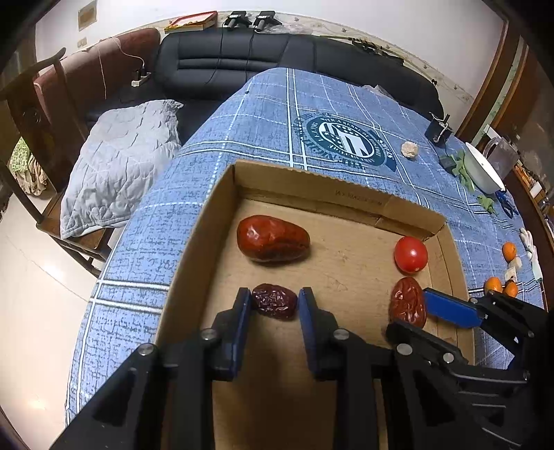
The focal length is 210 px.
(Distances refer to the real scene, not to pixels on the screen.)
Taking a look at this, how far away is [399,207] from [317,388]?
0.15 m

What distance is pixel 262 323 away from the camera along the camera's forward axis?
4.68 inches

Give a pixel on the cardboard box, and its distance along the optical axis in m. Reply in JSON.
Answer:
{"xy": [194, 242], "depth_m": 0.107}

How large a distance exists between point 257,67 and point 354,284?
1188mm

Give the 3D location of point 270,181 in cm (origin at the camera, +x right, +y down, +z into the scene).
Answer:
(-0.2, -4.2, 15.1)

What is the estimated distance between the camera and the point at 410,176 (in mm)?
240

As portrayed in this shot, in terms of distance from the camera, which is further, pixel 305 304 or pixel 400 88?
pixel 400 88

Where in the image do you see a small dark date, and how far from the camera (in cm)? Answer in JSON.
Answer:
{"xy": [275, 300], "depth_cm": 11.4}

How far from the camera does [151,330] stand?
0.10m

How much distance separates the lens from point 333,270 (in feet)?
0.48

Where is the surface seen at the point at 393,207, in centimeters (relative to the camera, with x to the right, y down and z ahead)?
(9.8, -2.6, 15.4)

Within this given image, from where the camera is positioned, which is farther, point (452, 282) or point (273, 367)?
point (452, 282)

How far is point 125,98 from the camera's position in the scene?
0.75 metres

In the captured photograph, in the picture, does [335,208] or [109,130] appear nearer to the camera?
[335,208]

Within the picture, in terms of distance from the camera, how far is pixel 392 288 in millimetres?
144

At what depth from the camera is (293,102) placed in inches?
11.52

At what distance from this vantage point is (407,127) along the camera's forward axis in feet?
1.15

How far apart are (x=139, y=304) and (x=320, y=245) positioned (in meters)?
0.13

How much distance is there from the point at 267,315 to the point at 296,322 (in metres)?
0.02
